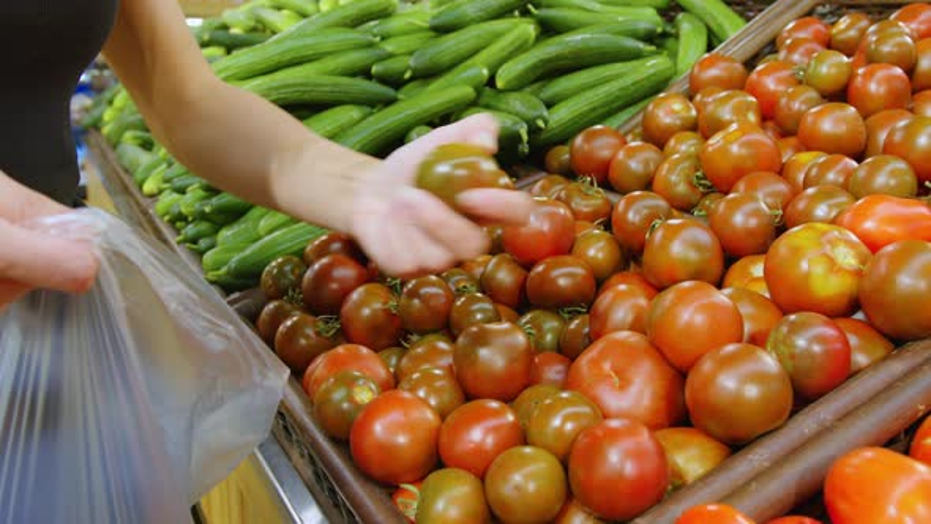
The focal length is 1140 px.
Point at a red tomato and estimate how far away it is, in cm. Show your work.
Pixel: (628, 381)
Edge pixels: (579, 355), (684, 409)
Apparent size = √((684 − 579)² + (409 − 355)²) = 118 px
Actual size ≈ 7.0 cm
Depth = focal length × actual size ÷ apparent size = 1140 × 7.0 ÷ 118 = 67.6 cm
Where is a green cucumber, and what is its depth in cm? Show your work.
Pixel: (568, 57)
Edge pixels: (496, 74), (654, 46)
Apparent size = √((654 − 496)² + (74 − 46)²) = 160 px
Actual size ≈ 16.1 cm
Depth = focal length × actual size ÷ apparent size = 1140 × 16.1 ÷ 160 = 114.7 cm
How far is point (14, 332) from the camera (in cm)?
60.5
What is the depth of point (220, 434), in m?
0.673
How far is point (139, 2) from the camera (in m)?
0.705
